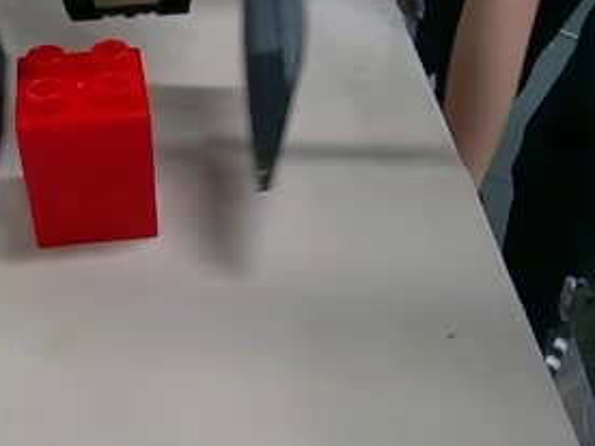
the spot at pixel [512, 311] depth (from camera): 0.21 m
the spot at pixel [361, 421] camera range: 0.18 m
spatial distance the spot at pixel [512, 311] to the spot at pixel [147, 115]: 0.10 m
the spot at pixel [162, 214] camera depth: 0.23 m
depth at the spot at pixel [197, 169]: 0.24 m
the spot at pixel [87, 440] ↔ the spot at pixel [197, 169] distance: 0.09 m
